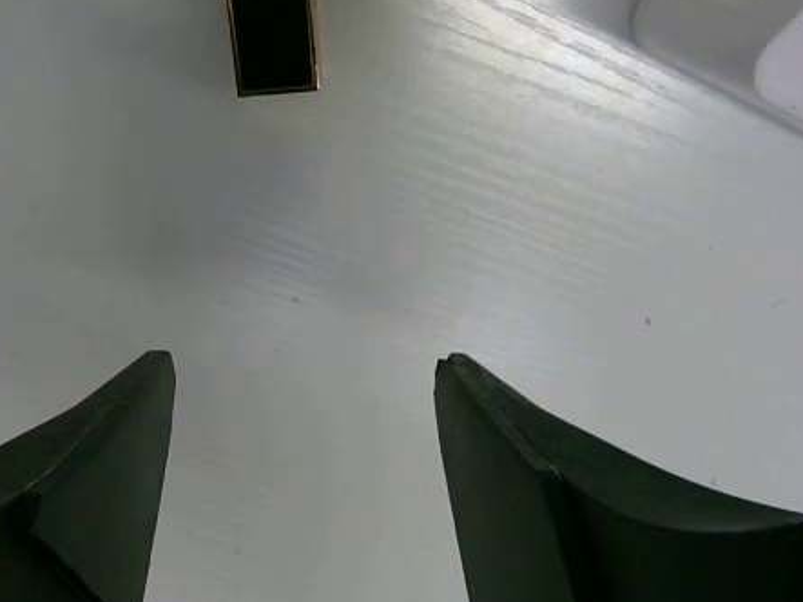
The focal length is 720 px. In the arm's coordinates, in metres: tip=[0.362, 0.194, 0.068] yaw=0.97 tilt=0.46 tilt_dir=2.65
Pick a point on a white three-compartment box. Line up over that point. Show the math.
White three-compartment box: at (764, 4)
Going straight down, the gripper lands at: (319, 221)
Error right in the picture ≈ 0.091 m
Error up in the picture ≈ 0.069 m
Picture right, in the arm's axes = (cos(yaw), sin(yaw)) = (cos(0.97), sin(0.97)) = (0.565, 0.825)
Picture up, in the arm's axes = (-sin(yaw), cos(yaw)) = (-0.825, 0.565)
Move = error right · picture right + error up · picture up = 0.091 · (0.565, 0.825) + 0.069 · (-0.825, 0.565) = (-0.006, 0.114) m
New position = tip + move = (0.362, 0.194) + (-0.006, 0.114) = (0.356, 0.308) m
Distance to move = √((-0.006)² + 0.114²) = 0.114 m
Lined up before moving (within 0.02 m)? 0.114 ≥ 0.02, so no
